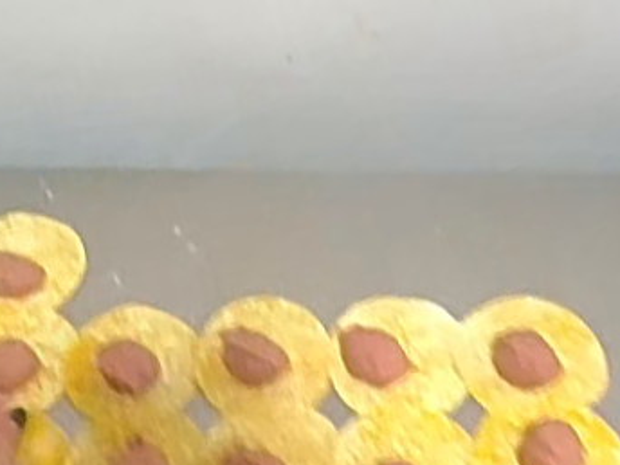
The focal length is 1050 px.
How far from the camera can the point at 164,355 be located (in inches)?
24.97

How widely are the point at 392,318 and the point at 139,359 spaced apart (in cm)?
15.5

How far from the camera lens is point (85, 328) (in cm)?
64.7

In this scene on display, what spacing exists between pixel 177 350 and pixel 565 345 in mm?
231

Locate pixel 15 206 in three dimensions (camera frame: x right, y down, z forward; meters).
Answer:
(-0.203, -0.018, 0.706)

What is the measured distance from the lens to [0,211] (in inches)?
27.42

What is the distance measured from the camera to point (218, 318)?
2.131ft

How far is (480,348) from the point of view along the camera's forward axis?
63.4 cm

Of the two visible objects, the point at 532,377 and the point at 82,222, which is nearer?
the point at 532,377

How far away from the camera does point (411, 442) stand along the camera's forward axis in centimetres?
60.1

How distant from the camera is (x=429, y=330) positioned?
2.102 feet

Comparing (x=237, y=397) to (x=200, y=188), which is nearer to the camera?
(x=237, y=397)

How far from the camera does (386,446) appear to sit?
59.8 cm

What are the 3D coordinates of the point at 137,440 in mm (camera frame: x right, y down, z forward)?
(-98, 119, 594)

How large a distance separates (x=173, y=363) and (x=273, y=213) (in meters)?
0.134

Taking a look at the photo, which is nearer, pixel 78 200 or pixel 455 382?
pixel 455 382

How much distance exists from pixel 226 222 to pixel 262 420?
152 mm

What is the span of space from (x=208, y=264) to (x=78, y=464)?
0.533 feet

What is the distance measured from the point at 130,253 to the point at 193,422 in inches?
5.24

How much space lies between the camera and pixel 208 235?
2.279 feet

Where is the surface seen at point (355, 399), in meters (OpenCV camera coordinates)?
(0.026, 0.097, 0.615)
